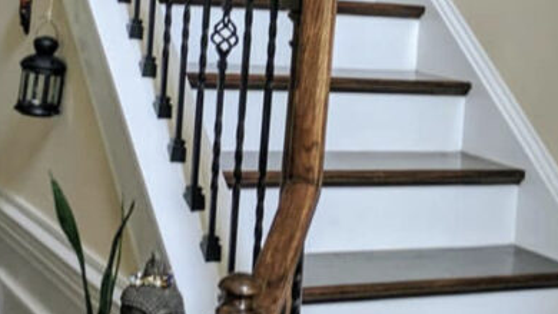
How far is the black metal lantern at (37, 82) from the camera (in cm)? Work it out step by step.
Opposite edges: (47, 35), (36, 118)
True size ≈ 22.6 cm
Size in pixels = √((47 - 36)² + (118 - 35)²) = 84 px
Focal length ≈ 1130 px
Distance = focal length × true size / size in pixels = 1130 × 22.6 / 84 = 304.0 cm
